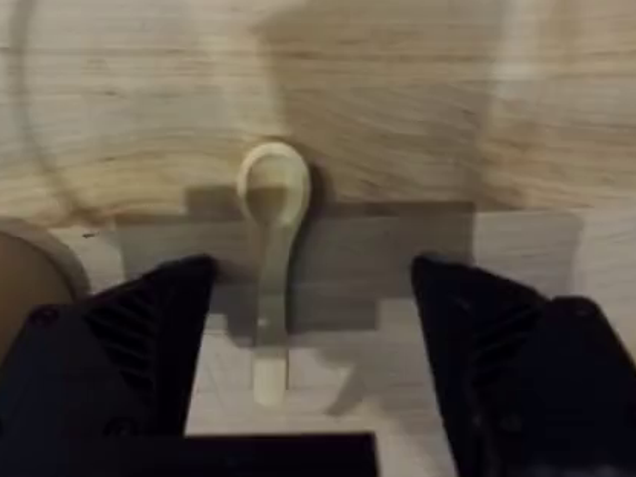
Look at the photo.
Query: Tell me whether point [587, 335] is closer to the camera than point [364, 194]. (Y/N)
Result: Y
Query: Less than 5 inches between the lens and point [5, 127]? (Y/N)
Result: N
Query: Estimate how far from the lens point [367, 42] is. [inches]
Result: 6.8
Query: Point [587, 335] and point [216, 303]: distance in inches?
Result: 5.1
